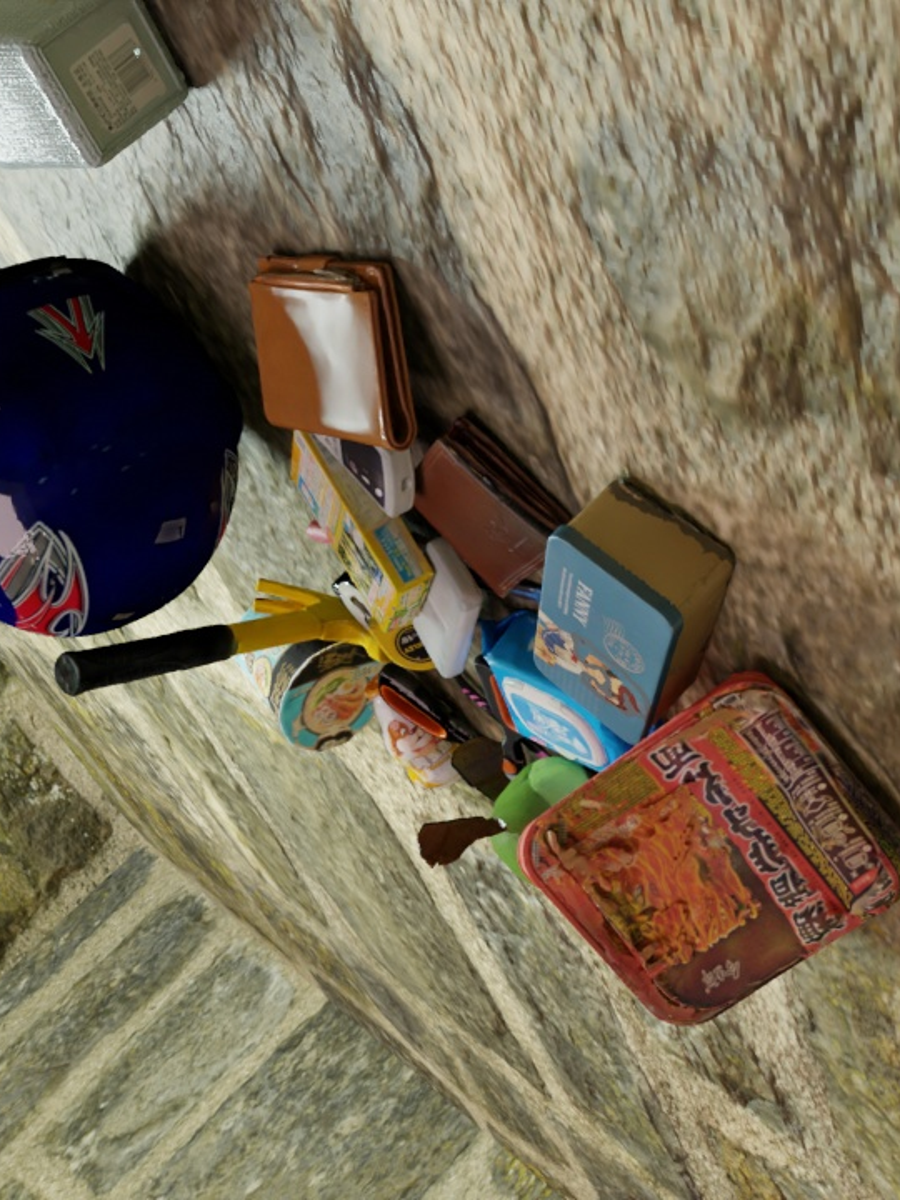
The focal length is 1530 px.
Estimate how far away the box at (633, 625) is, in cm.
85.0
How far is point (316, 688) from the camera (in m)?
1.297
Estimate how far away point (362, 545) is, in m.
1.028
